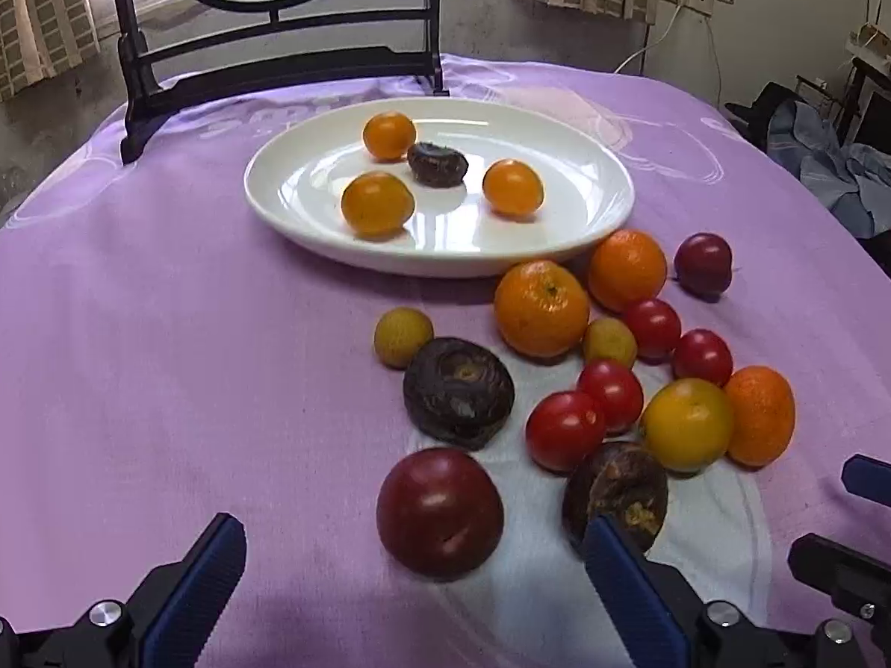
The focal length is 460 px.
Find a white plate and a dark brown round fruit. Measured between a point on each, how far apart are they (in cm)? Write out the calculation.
White plate: pixel (298, 176), depth ≈ 29.5 cm
Dark brown round fruit: pixel (439, 513), depth ≈ 12.7 cm
Gap in the image plane ≈ 21.1 cm
Depth gap = 29.5 - 12.7 = 16.8 cm
Distance = sqrt(gap in the image plane^2 + depth gap^2) = sqrt(21.1^2 + 16.8^2) = 27.0 cm
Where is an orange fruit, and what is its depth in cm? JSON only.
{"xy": [542, 307], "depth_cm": 18.6}
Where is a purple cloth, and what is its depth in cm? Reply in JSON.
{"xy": [140, 365], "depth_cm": 20.3}
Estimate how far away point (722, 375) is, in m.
0.175
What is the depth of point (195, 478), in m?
0.169
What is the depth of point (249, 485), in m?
0.168
